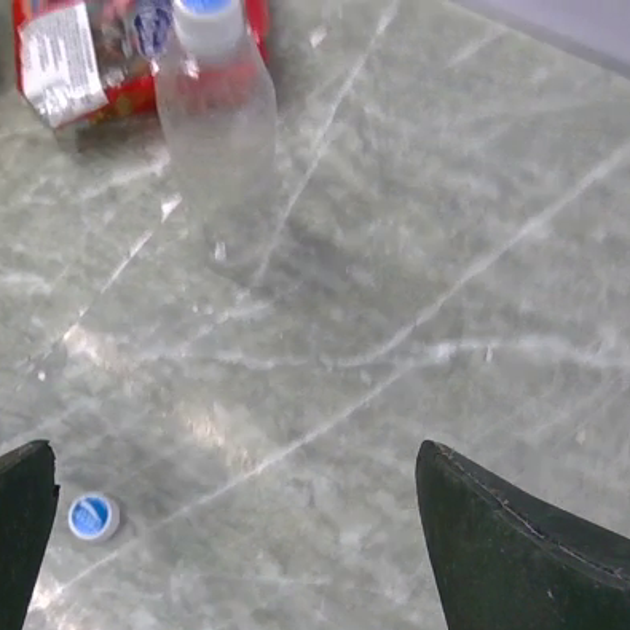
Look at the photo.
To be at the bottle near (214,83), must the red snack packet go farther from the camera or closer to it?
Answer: closer
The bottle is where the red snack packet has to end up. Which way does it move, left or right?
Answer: right
